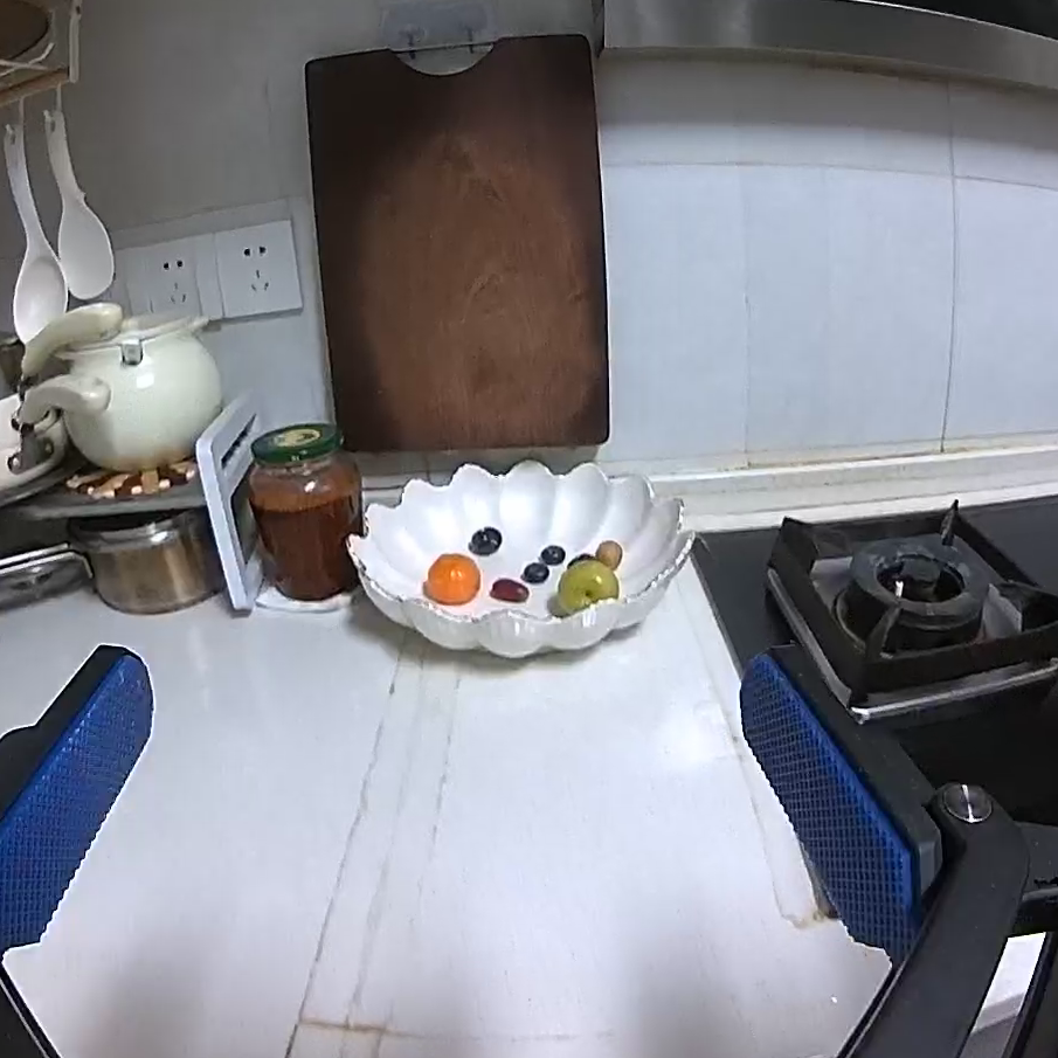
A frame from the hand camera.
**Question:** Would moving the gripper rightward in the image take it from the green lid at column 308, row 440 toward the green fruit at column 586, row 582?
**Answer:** Yes.

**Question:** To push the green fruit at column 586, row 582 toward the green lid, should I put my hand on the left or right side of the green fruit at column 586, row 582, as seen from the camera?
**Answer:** Right.

